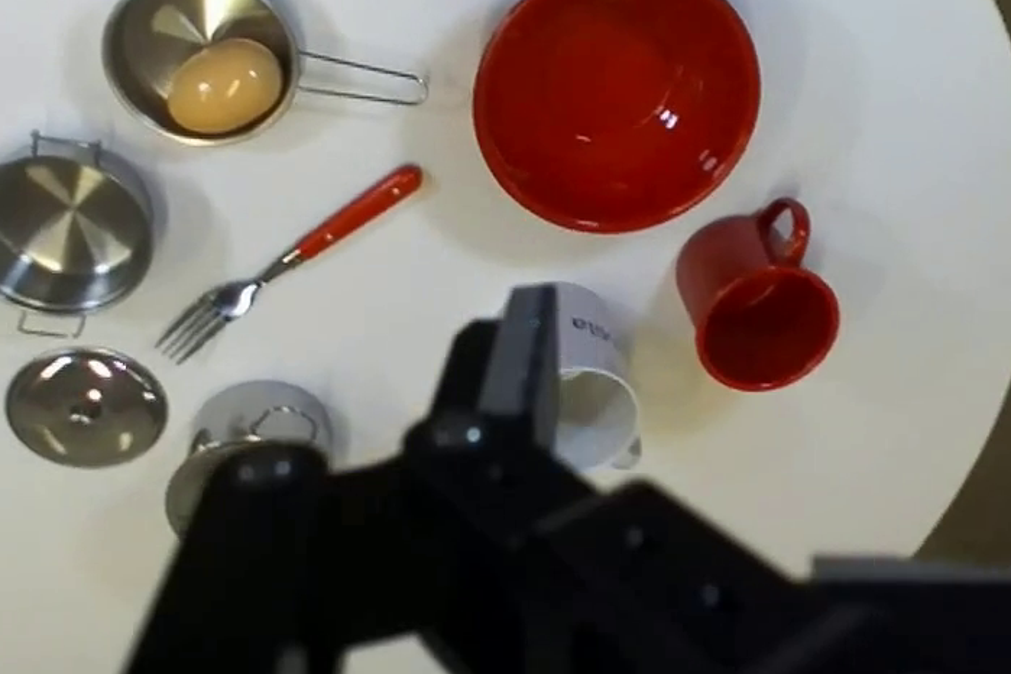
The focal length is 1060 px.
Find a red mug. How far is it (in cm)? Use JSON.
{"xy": [758, 308], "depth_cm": 67.5}
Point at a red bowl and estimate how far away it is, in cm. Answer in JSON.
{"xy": [613, 97], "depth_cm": 63.9}
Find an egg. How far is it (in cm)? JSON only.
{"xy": [227, 87], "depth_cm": 56.2}
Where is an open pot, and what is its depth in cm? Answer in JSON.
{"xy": [57, 229], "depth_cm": 61.1}
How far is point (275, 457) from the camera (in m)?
0.108
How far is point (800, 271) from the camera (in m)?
0.626
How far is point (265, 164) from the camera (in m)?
0.622
